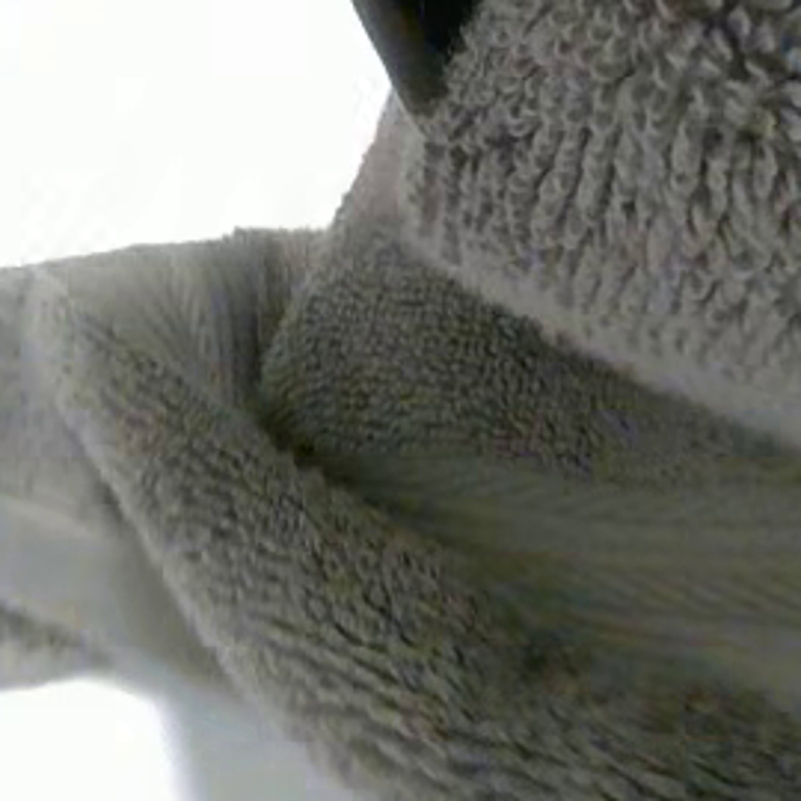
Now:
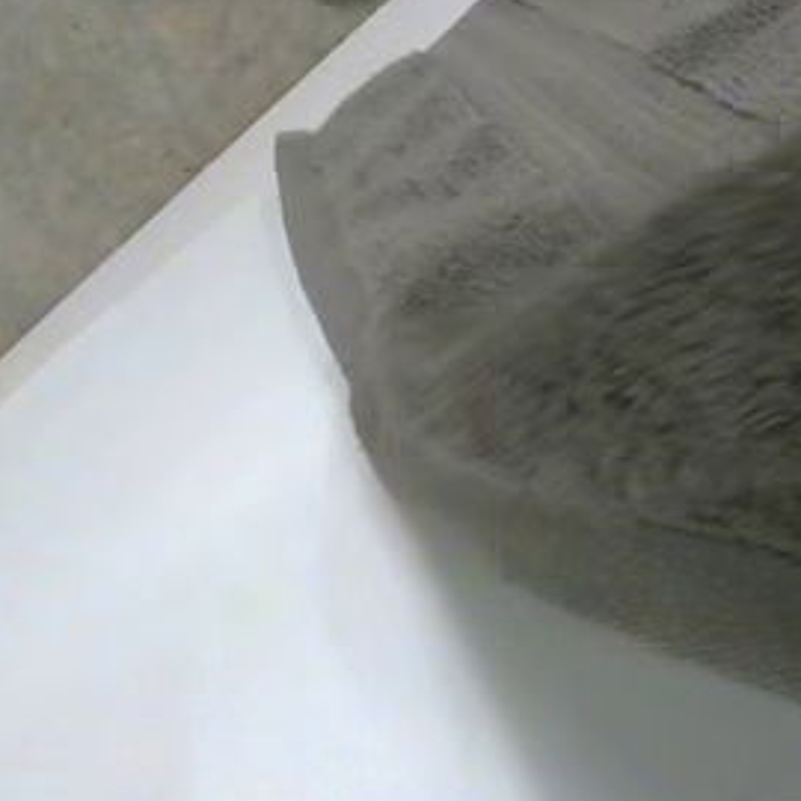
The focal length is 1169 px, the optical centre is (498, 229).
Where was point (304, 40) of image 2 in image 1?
out of view
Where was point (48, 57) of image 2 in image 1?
out of view
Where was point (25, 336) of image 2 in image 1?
out of view
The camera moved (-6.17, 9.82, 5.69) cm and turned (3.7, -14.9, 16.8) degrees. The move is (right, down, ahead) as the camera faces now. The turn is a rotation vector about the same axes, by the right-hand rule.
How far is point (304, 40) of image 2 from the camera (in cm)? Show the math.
In image 1: out of view, so can't triangulate
Depth by eye ≈ 62.8 cm
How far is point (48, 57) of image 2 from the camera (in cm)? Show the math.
In image 1: out of view, so can't triangulate
Depth by eye ≈ 59.6 cm
